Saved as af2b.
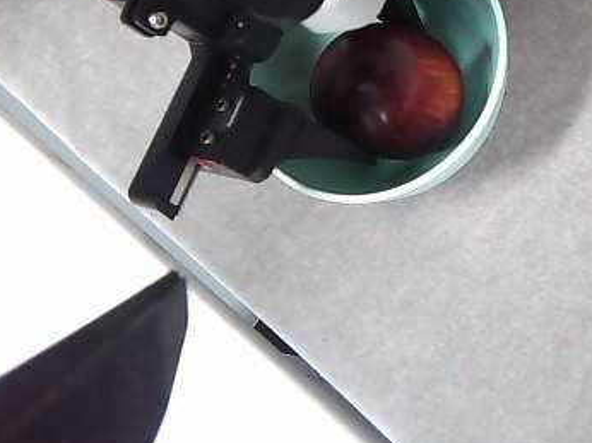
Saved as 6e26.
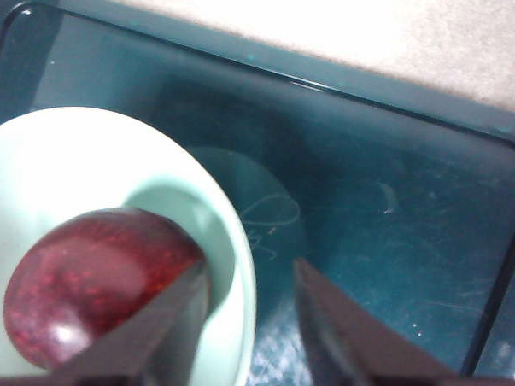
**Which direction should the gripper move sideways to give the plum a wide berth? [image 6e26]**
Right

